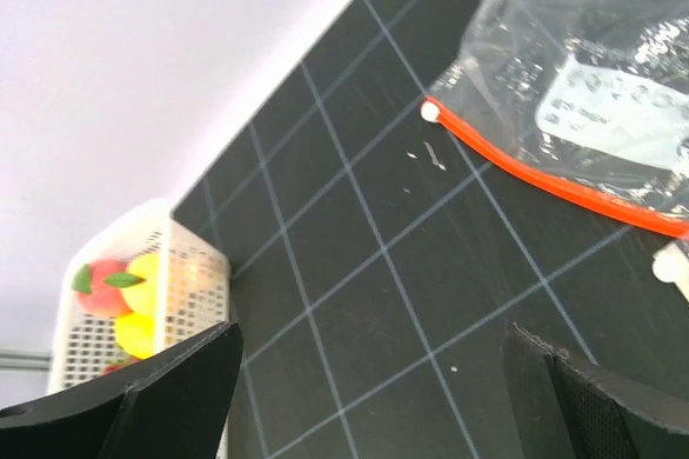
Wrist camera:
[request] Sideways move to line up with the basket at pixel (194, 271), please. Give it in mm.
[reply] 195 millimetres to the left
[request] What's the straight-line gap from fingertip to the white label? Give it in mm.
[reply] About 266 millimetres
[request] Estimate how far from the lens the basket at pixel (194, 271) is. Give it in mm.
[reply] About 493 millimetres
